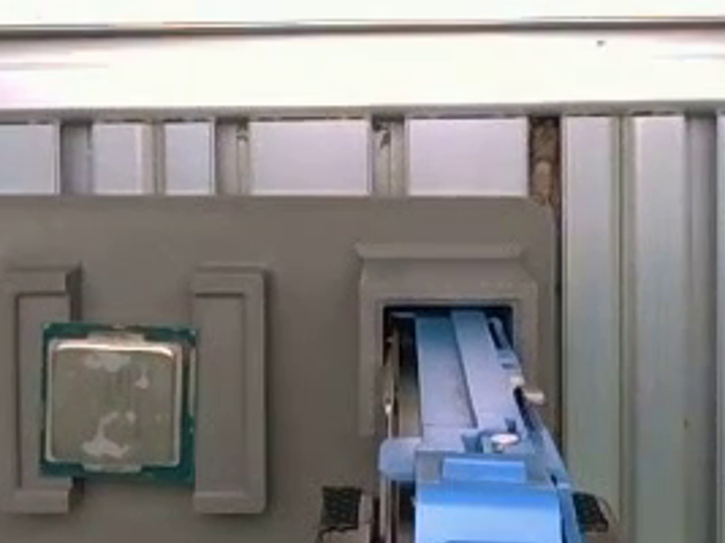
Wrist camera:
Question: Drawing a vertical divider line midway between the processor chip at column 115, row 403 and the disk, which side of it is the processor chip at column 115, row 403 on, left or right?
Answer: left

Question: If a person has spotted the processor chip at column 115, row 403, is looking leftward in the picture the right advice for finding the disk?
Answer: no

